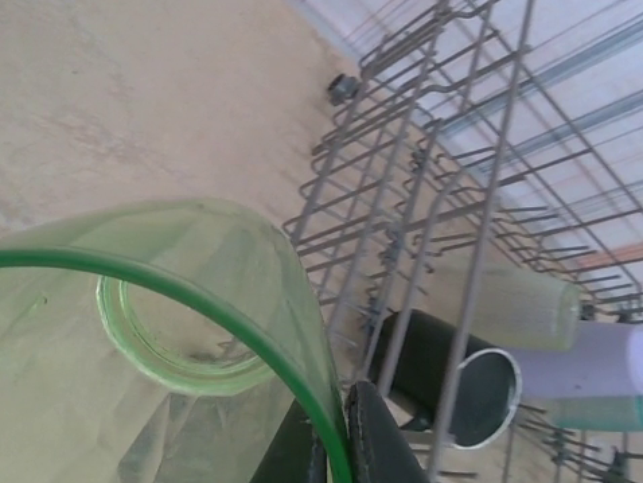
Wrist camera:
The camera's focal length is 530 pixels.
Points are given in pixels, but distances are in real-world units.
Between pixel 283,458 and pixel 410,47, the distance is 564mm.
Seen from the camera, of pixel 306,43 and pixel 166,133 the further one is pixel 306,43.
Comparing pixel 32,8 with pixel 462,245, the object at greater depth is pixel 462,245.
